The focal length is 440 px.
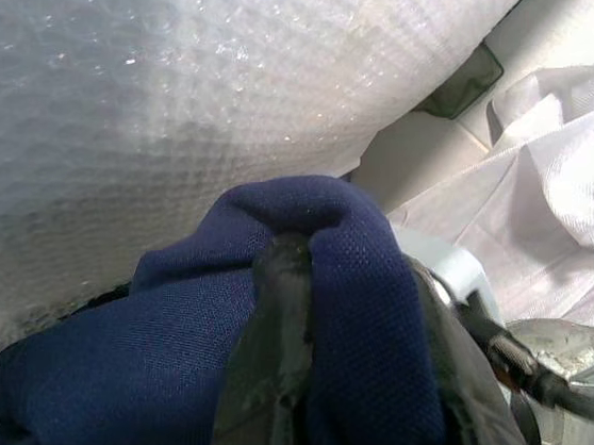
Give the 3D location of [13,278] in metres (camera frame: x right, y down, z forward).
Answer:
(-0.106, 0.021, 0.162)

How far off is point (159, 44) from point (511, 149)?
1.032ft

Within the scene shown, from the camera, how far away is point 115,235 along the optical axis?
182 mm

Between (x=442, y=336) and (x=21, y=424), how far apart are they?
11.0cm

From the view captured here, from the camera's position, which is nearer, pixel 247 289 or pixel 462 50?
pixel 247 289

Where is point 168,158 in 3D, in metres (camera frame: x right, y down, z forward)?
(-0.045, -0.023, 0.154)

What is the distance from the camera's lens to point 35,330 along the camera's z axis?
217 millimetres

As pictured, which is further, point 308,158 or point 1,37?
point 308,158

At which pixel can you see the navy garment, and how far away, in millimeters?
(172, 356), 95 millimeters

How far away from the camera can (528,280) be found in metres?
0.350

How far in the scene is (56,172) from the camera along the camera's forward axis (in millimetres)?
126

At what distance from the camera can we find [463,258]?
5.43 inches

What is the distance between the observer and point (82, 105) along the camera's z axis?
0.112m

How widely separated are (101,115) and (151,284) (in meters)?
0.048

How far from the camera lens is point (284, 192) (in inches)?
4.00

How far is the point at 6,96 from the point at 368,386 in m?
0.098

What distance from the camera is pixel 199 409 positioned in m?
0.092

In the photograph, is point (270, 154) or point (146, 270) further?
point (270, 154)
